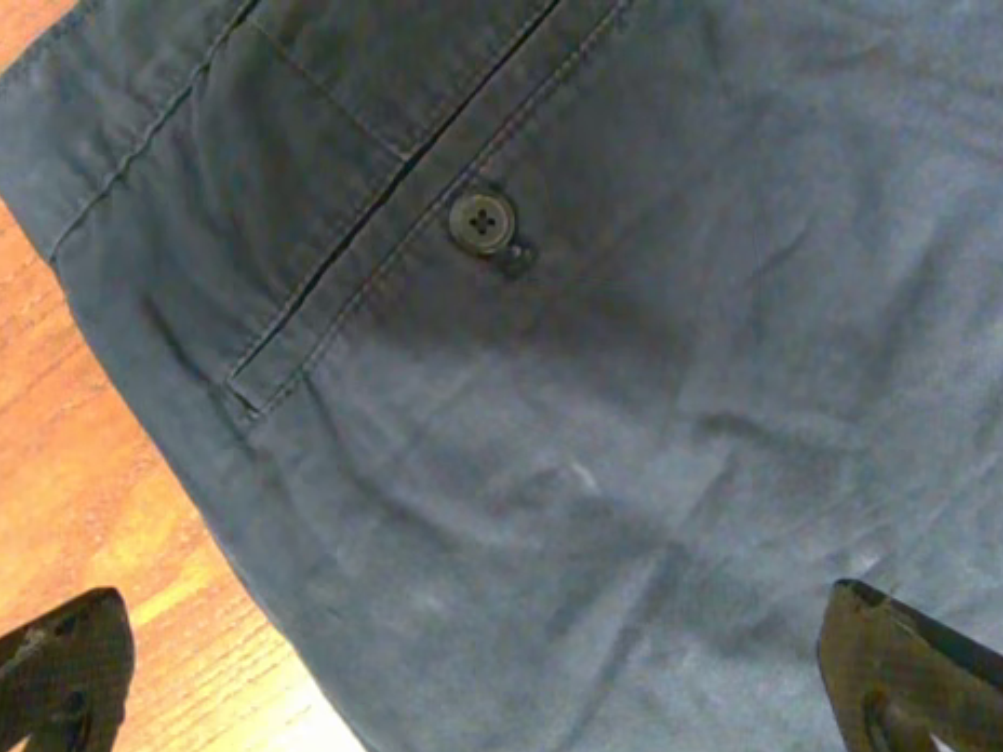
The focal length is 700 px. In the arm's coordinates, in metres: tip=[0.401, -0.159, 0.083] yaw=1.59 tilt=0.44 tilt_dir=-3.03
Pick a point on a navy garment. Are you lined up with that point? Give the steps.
Navy garment: at (545, 454)
Where the gripper would land: (483, 536)
Error right in the image: about 0.015 m
Error up in the image: about 0.020 m
Image right, in the arm's axes = (cos(yaw), sin(yaw)) = (cos(1.59), sin(1.59)) = (-0.019, 1.000)
Image up, in the arm's axes = (-sin(yaw), cos(yaw)) = (-1.000, -0.019)
Move = error right * image right + error up * image up = 0.015 * (-0.019, 1.000) + 0.020 * (-1.000, -0.019) = (-0.020, 0.015) m
New position = tip + move = (0.401, -0.159) + (-0.020, 0.015) = (0.381, -0.144) m
Length of the move = sqrt((-0.020)^2 + 0.015^2) = 0.025 m
Lined up (within 0.02 m)? 0.025 >= 0.02, so no
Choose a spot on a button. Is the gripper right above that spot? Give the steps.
Button: at (483, 212)
Where the gripper would land: (483, 536)
Error right in the image: about 0.000 m
Error up in the image: about 0.077 m
Image right, in the arm's axes = (cos(yaw), sin(yaw)) = (cos(1.59), sin(1.59)) = (-0.019, 1.000)
Image up, in the arm's axes = (-sin(yaw), cos(yaw)) = (-1.000, -0.019)
Move = error right * image right + error up * image up = 0.000 * (-0.019, 1.000) + 0.077 * (-1.000, -0.019) = (-0.077, -0.001) m
New position = tip + move = (0.401, -0.159) + (-0.077, -0.001) = (0.324, -0.160) m
Length of the move = sqrt((-0.077)^2 + (-0.001)^2) = 0.077 m
Lined up (within 0.02 m)? 0.077 >= 0.02, so no
